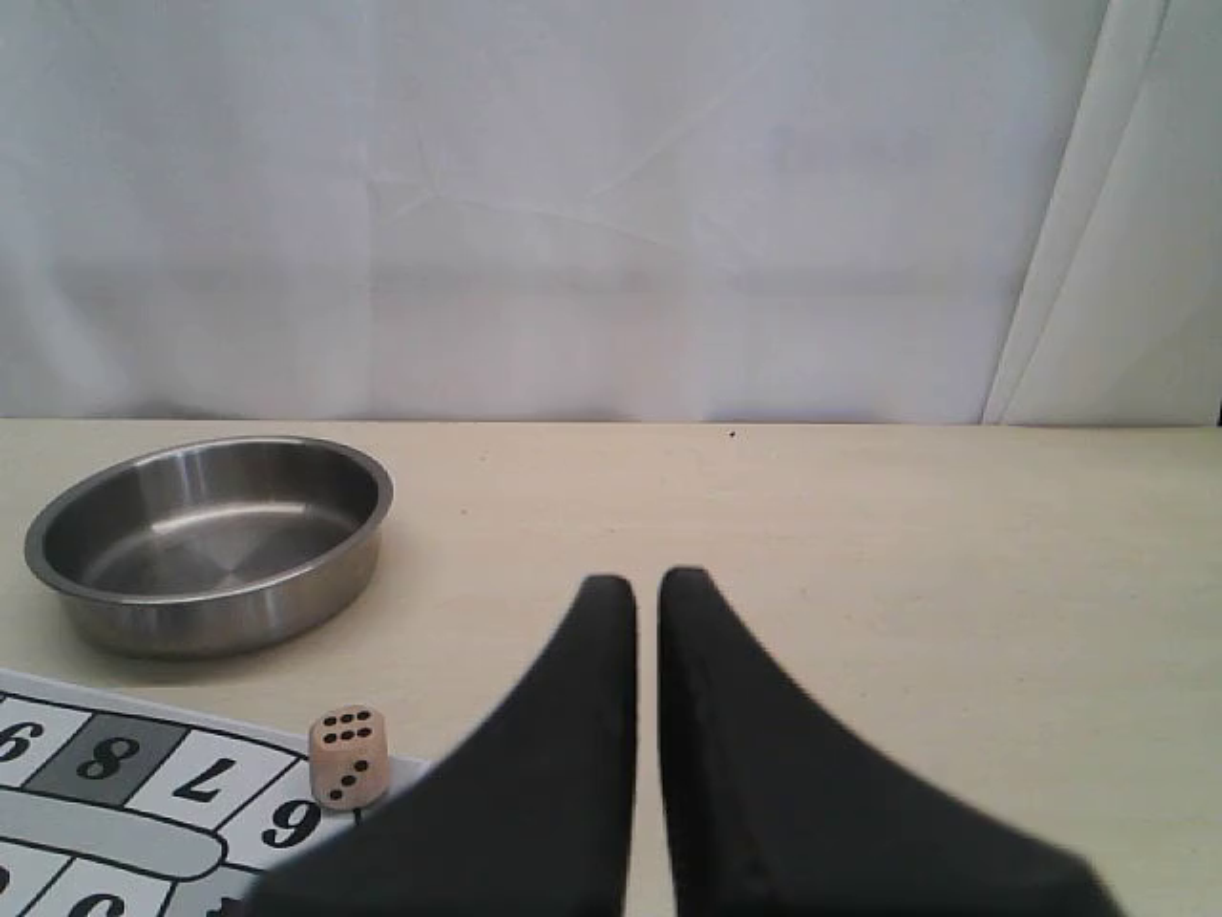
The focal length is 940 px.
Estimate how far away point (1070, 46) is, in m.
0.62
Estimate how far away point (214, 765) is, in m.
0.40
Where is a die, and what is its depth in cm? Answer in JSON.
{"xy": [350, 759], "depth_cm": 37.1}
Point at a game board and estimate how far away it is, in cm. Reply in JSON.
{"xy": [142, 810], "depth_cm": 38.0}
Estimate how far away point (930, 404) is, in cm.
72.9
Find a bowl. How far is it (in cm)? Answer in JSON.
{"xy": [218, 545], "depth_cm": 55.2}
